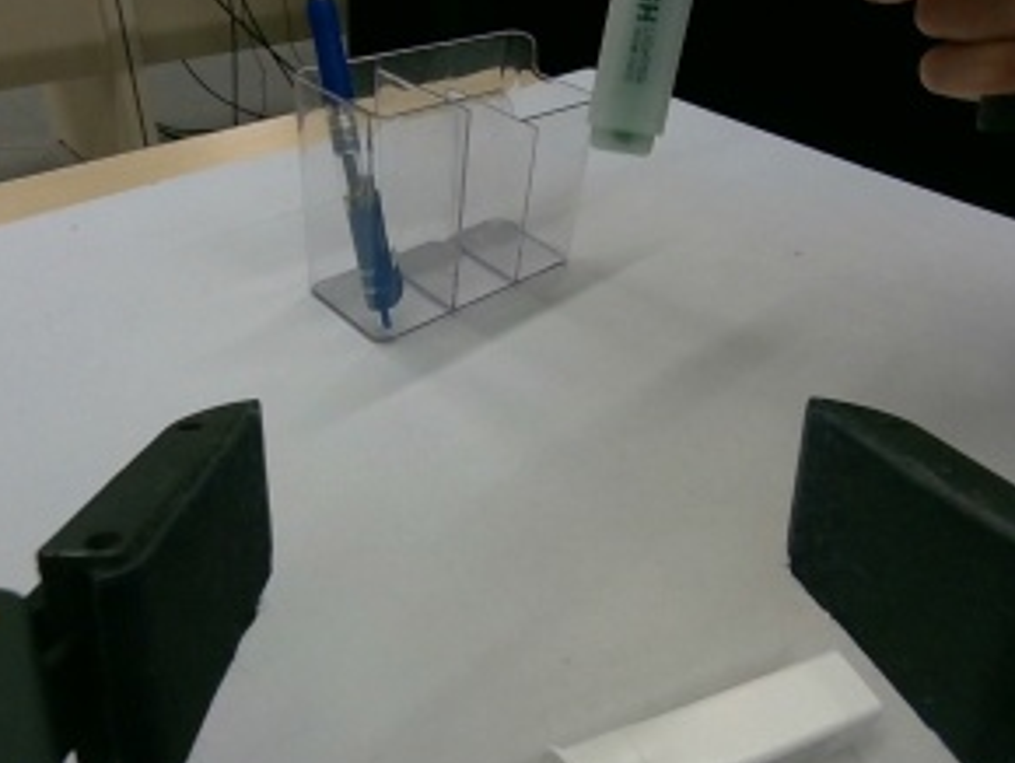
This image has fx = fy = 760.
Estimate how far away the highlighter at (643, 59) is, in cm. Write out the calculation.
Physical span ≈ 2.5 cm
Opposite edges: (599, 51), (678, 67)
Apparent span = √((678 - 599)² + (67 - 51)²) = 81 px
Depth = focal length × physical span / apparent span = 760 × 2.5 / 81 = 23.5 cm
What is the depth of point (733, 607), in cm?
24.2
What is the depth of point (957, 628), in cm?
7.4
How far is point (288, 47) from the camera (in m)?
1.645
